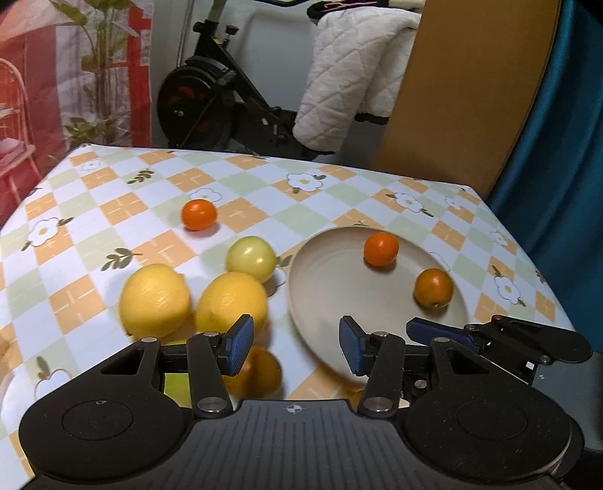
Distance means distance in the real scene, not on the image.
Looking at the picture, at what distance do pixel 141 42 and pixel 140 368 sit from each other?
1.085 metres

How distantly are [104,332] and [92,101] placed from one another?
2.803 ft

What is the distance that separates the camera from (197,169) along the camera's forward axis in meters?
0.402

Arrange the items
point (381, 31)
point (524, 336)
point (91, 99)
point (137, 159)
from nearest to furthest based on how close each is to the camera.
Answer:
point (524, 336) → point (137, 159) → point (381, 31) → point (91, 99)

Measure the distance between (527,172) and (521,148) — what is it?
5.9 centimetres

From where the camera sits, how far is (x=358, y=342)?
0.357 feet

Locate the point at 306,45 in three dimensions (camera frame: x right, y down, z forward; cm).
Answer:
(5.4, -93.5, 100.2)

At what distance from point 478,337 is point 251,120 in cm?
111.4

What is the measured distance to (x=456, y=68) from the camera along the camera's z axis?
1.428 feet

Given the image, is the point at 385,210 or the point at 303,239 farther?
the point at 385,210

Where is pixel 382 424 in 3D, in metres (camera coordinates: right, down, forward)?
(0.020, 0.038, 0.052)

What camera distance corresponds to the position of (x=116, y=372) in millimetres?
71

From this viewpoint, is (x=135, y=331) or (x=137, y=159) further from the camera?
(x=137, y=159)

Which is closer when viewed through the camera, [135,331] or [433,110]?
[135,331]

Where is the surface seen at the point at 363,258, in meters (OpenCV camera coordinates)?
(0.078, 0.004, 0.314)

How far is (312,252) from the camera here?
0.289 m

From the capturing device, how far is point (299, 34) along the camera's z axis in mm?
976

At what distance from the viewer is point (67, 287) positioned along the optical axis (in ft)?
0.712

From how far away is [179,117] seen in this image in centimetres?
112.5

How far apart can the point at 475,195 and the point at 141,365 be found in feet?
2.284

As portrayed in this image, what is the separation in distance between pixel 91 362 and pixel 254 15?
145.4 centimetres

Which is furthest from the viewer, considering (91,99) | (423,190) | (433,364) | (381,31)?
(91,99)

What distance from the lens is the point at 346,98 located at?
2.262 feet
